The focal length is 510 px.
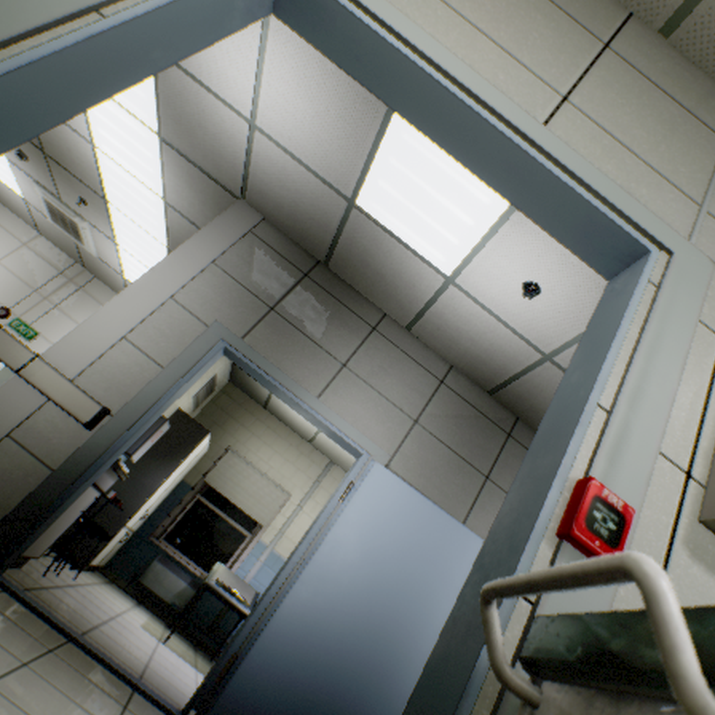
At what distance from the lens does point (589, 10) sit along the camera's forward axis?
76.3 inches

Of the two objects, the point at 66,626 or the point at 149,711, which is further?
the point at 66,626

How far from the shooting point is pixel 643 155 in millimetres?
1664

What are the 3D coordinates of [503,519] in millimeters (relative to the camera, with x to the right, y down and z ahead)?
(352, 381, 1214)

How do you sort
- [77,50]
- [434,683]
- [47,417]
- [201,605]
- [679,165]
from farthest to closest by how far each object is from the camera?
[201,605] > [47,417] > [679,165] > [77,50] > [434,683]

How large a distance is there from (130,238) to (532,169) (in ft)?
22.4

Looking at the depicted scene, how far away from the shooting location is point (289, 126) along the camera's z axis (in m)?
3.81

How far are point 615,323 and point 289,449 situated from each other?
828 centimetres

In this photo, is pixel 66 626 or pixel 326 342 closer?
pixel 66 626

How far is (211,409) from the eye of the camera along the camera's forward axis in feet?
30.1

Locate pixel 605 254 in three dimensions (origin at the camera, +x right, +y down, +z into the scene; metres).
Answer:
(0.82, -0.34, 1.60)

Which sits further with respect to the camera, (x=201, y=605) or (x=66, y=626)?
(x=201, y=605)

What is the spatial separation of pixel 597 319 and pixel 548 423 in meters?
0.41

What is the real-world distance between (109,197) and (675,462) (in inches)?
277

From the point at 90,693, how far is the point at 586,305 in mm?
3581

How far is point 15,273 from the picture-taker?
913 centimetres

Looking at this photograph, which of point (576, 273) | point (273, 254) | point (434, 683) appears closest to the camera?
point (434, 683)

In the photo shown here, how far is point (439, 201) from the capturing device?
347 cm

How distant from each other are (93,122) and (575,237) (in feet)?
18.4

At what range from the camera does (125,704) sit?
3.05 metres

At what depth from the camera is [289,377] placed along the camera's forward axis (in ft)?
14.4

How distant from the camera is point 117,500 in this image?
262 inches

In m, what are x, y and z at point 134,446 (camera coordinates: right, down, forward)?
(-2.64, 1.03, 6.52)
